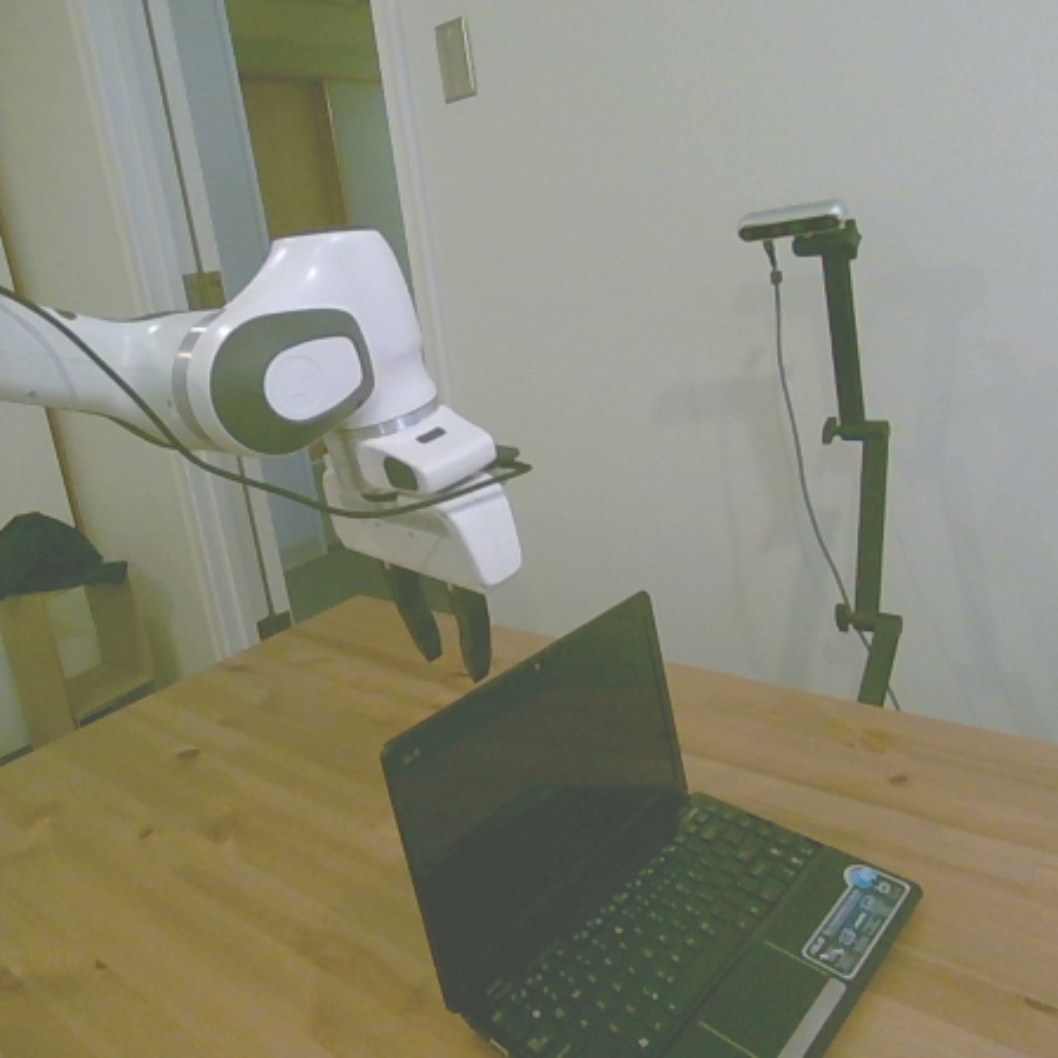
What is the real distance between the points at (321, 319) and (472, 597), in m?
0.23
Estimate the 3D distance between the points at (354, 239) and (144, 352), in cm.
15.7
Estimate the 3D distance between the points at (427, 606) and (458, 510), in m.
0.17
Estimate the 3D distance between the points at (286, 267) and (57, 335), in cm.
14.6
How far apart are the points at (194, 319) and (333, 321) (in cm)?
9.7
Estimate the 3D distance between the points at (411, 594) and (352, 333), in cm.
24.9
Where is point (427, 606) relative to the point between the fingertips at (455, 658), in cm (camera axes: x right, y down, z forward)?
-2.4, -4.0, 1.5
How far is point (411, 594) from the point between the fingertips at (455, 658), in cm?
6.3
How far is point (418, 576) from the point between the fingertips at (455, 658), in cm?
7.3
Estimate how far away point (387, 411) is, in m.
0.63
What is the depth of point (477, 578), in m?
0.63
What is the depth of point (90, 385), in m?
0.59
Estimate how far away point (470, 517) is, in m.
0.61
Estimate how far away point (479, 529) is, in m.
0.62
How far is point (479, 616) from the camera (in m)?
0.69
